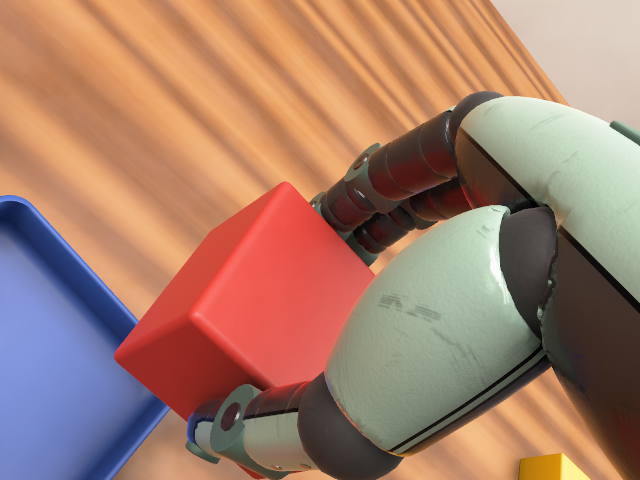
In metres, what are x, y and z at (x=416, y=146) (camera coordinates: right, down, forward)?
(0.021, -0.020, 0.130)

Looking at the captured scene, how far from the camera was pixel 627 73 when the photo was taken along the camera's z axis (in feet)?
6.774

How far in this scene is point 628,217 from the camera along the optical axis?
0.067 metres

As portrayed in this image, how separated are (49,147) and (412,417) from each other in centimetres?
25.7

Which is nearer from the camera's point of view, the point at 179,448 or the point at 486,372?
the point at 486,372

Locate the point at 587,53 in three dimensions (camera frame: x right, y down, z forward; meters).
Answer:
(0.925, -0.645, 2.060)

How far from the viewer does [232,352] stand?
0.120 meters

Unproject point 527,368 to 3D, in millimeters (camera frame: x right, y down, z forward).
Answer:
(27, 17, 78)

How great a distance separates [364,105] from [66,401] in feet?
1.093

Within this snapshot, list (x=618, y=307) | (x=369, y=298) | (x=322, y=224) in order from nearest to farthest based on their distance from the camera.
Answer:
(x=618, y=307), (x=369, y=298), (x=322, y=224)

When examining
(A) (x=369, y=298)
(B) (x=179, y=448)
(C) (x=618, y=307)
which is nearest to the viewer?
(C) (x=618, y=307)

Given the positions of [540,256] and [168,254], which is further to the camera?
[168,254]

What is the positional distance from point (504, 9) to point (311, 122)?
6.145 ft

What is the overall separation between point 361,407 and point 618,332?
3.8cm

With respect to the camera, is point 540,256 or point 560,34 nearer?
point 540,256

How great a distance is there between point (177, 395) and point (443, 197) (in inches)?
3.11

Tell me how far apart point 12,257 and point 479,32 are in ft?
2.075

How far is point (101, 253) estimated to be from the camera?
0.284m

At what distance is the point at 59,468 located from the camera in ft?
0.770

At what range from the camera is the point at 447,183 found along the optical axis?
0.473 ft

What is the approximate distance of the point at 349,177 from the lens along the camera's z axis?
15.2 centimetres

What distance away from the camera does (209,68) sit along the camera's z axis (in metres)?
0.381

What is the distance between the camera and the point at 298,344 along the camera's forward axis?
0.132 meters
